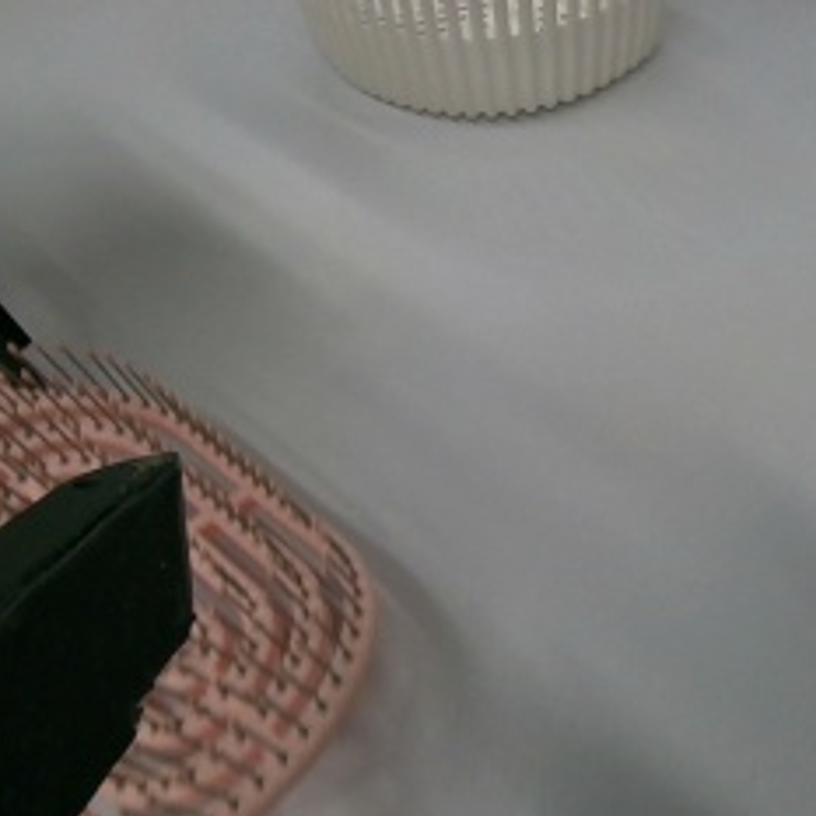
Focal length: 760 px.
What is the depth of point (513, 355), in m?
0.21
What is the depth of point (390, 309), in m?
0.22
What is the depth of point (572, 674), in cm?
15.5
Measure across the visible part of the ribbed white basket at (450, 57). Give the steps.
Actual size ≈ 11.7 cm
Edges: (327, 59), (642, 59)
Size in the image = 642 - 327 = 315 px
